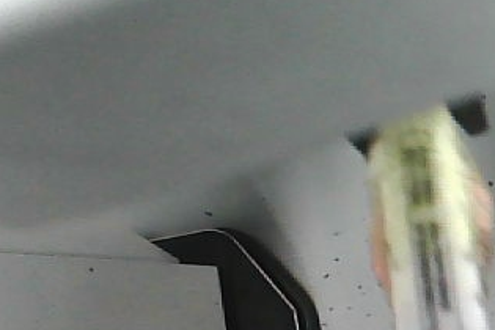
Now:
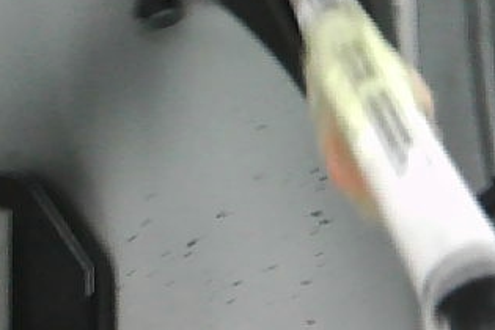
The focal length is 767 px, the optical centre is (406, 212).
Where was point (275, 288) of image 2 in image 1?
hidden
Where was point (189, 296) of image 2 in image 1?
[388, 324]
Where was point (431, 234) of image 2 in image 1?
moved
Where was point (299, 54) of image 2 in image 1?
moved
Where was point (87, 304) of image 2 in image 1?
out of view
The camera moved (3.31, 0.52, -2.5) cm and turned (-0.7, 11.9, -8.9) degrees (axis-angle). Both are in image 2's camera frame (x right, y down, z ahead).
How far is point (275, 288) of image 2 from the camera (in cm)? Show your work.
Match in image 1: hidden, so can't triangulate
Depth ≈ 107.0 cm
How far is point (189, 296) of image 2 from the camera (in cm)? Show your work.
Match in image 1: (388, 324)
Lens distortion: small
Corrected for the turn = (388, 324) rotated by (0.7, -11.9, 8.9) degrees = (209, 301)
Shift in x = 209 - 189 = 20 px
Pixels from centre = 209 - 406 = -197 px
Depth = (focal length · move right - pixels from centre · move ahead) / shift = (767 · 3.31 - (-197) · (-2.5)) / 20 = (2538.77 - 492.5) / 20 = 2046.27 / 20 = 102.3 cm
